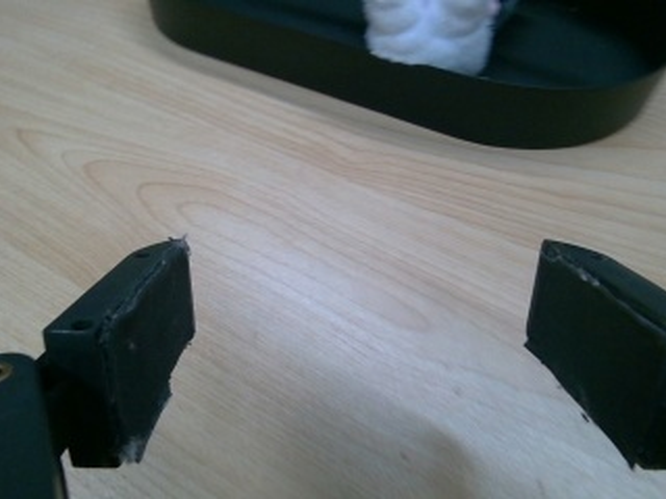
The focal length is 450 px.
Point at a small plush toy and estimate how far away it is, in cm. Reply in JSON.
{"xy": [423, 32], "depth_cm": 18.1}
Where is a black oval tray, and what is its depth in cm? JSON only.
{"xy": [583, 55], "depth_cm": 24.0}
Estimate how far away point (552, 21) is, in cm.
26.2
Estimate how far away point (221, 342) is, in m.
0.14
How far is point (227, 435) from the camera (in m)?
0.12
